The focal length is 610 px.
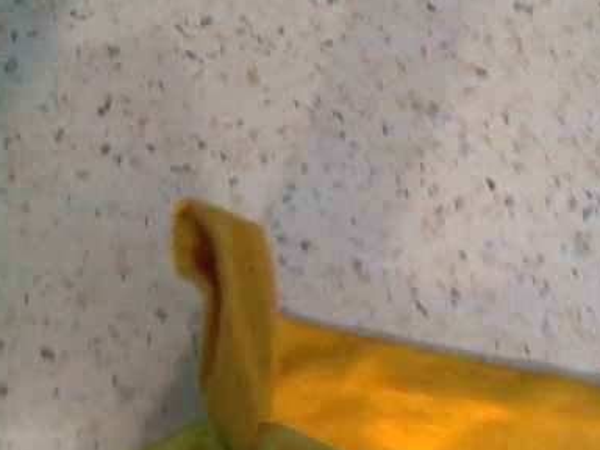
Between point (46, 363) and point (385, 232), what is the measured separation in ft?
0.296

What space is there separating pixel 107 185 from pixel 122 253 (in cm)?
1.9

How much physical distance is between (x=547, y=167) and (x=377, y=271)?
56 mm

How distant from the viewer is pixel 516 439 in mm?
146

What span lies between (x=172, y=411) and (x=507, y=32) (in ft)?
0.458

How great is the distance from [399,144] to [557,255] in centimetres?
5.0

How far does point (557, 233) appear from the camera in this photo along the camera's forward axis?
0.167 m

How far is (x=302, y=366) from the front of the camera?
0.141 m

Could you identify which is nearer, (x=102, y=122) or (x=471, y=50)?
(x=102, y=122)

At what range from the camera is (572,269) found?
0.540 ft

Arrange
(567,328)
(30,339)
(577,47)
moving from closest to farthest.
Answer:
(30,339)
(567,328)
(577,47)

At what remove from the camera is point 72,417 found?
136 mm

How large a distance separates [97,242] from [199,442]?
0.080 meters

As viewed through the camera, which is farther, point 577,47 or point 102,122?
point 577,47

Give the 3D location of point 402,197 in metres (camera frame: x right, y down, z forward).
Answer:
(0.026, -0.007, 0.163)

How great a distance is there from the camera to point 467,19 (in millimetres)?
182

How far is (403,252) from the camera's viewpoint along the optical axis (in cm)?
15.9

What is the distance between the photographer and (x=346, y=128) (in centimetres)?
16.6

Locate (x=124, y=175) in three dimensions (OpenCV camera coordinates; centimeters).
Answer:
(-4.5, -1.3, 15.4)

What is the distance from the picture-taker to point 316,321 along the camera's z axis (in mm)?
151

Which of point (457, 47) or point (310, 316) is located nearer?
point (310, 316)

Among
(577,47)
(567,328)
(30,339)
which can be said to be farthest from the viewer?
(577,47)

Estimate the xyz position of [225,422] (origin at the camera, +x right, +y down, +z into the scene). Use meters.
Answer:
(-0.010, 0.028, 0.084)
